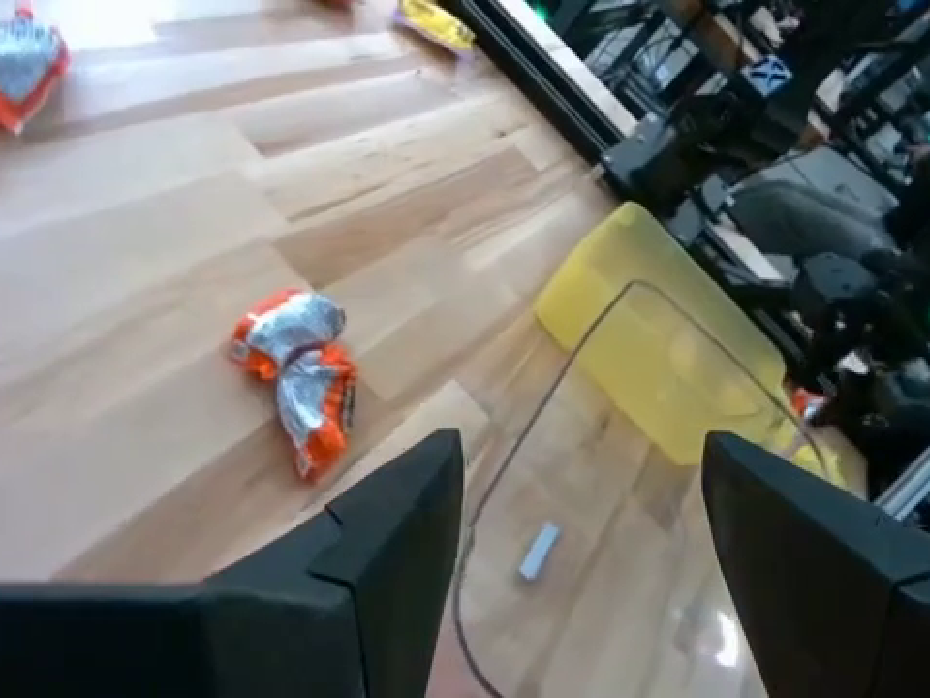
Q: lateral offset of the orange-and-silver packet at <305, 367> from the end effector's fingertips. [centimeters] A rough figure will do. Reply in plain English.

Relative to the jaws, the side-to-side position of the orange-and-silver packet at <305, 367> is 12 centimeters to the left.

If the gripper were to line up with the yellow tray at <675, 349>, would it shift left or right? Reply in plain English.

To center on the yellow tray at <675, 349>, the arm must translate right.

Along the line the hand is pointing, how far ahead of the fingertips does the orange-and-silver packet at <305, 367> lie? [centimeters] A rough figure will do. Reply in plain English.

The approach depth from the fingertips to the orange-and-silver packet at <305, 367> is about 19 centimeters.

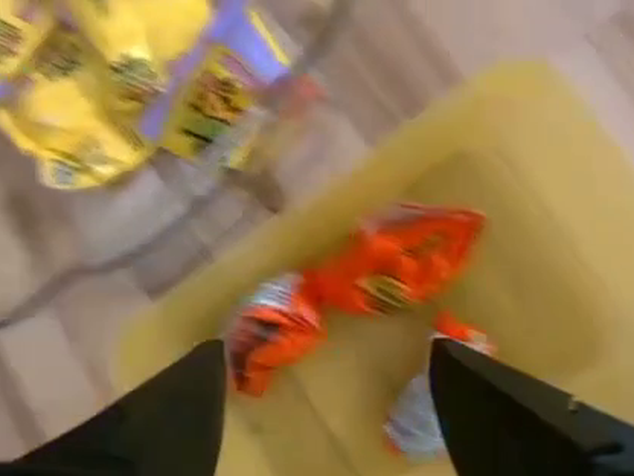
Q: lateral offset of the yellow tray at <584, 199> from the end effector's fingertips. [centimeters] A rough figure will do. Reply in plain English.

Relative to the jaws, the side-to-side position of the yellow tray at <584, 199> is 12 centimeters to the right.

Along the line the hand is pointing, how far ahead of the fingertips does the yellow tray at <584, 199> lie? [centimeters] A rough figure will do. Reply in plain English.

The approach depth from the fingertips to the yellow tray at <584, 199> is about 12 centimeters.

